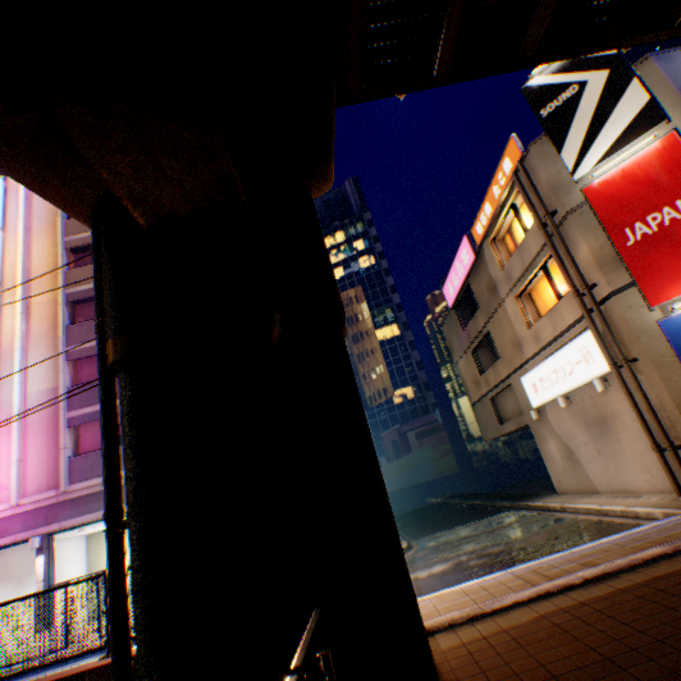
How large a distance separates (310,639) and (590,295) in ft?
41.9

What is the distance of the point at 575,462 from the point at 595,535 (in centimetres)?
671

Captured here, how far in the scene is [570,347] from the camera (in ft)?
46.7

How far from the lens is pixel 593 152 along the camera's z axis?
40.8 feet

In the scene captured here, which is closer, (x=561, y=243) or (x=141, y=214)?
(x=141, y=214)

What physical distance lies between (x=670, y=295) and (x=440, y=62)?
878 cm

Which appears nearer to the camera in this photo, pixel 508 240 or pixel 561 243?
pixel 561 243

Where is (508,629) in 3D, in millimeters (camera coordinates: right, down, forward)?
(2264, 3849, 5439)

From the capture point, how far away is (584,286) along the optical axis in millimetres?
12521

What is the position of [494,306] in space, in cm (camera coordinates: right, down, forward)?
(767, -170, 1992)

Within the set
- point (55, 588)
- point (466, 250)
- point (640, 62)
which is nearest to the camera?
point (55, 588)

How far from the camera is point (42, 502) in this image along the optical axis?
17.4 metres

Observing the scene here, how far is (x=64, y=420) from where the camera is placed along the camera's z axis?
1833cm

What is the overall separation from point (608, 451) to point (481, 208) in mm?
11188

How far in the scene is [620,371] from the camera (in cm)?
1208

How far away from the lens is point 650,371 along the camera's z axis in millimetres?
11161

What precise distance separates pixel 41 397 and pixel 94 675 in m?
16.1

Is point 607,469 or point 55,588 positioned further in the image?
point 607,469

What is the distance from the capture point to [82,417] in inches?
727

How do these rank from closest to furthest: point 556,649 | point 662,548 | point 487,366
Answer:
point 556,649, point 662,548, point 487,366

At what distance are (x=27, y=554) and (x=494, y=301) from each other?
2496 centimetres

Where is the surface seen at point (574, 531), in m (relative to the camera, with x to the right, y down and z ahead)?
(6.59, 5.36, 11.32)

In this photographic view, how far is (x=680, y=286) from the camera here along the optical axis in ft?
35.0
